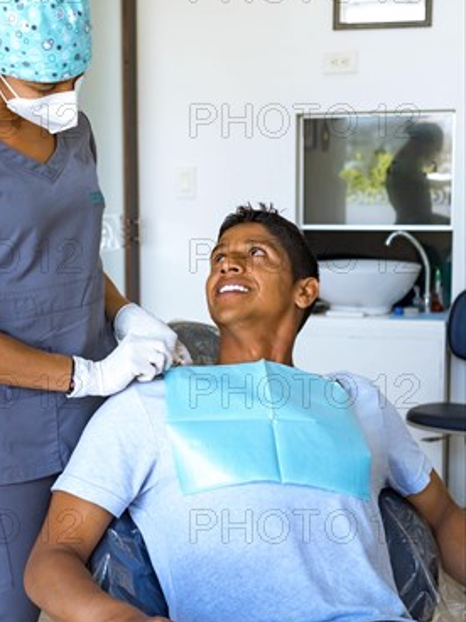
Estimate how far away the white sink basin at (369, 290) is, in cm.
352.0
